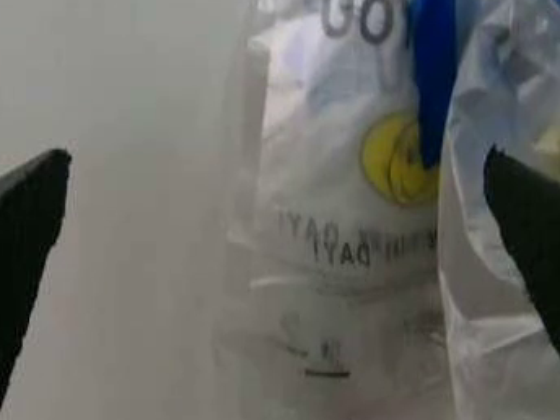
Are the camera and pixel (259, 96) separated by more than 20 centimetres? Yep
Of the two, pixel (490, 396) and pixel (381, 116), which one is farther back? Pixel (381, 116)
Distance between pixel (453, 69) and pixel (28, 12) please About 35.2 centimetres
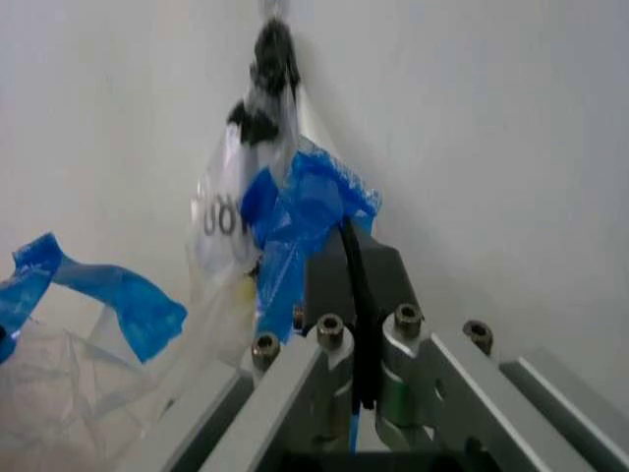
Are the camera and pixel (108, 44) separated by more than 90 centimetres? Nope
Of the two, pixel (248, 258) and pixel (92, 22), which one is farther back? Pixel (92, 22)
Distance between pixel (432, 166) and pixel (479, 57) please About 9.7 centimetres
